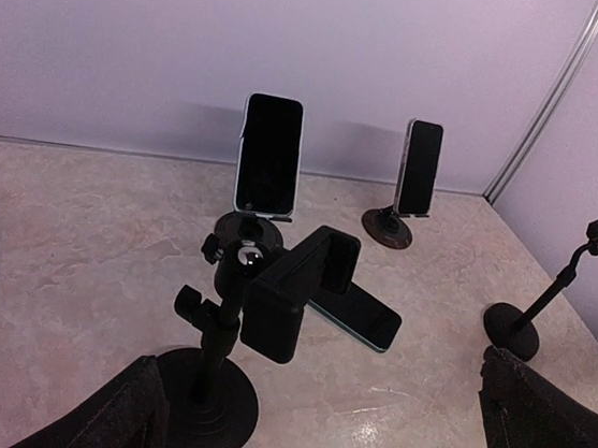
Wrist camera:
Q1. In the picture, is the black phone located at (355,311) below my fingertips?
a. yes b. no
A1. b.

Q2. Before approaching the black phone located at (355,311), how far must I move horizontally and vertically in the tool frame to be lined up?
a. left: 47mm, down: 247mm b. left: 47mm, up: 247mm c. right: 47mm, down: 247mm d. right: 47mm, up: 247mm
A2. c.

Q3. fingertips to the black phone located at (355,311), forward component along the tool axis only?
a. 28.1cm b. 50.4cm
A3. a.

